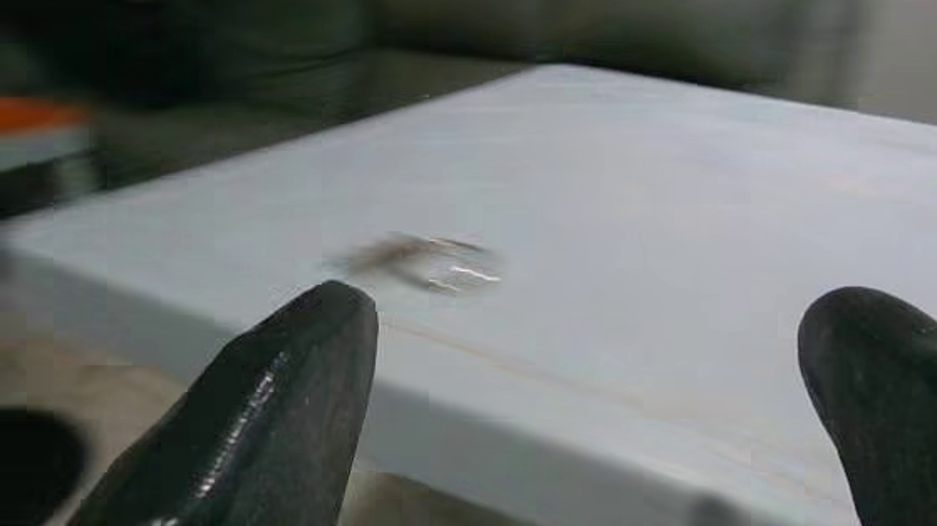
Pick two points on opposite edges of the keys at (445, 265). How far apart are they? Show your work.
True size ≈ 7.3 cm
Edge pixels: (344, 253), (502, 273)
Apparent size = √((502 - 344)² + (273 - 253)²) = 159 px
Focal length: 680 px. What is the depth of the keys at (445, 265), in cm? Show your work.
Distance from the camera = focal length · true size / apparent size = 680 · 7.3 / 159 = 31.2 cm
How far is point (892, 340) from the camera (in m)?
0.080
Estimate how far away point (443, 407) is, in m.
0.221
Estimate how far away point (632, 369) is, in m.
0.252
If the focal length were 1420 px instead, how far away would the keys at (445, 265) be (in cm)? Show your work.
Distance from the camera = focal length · true size / apparent size = 1420 · 7.3 / 159 = 65.2 cm
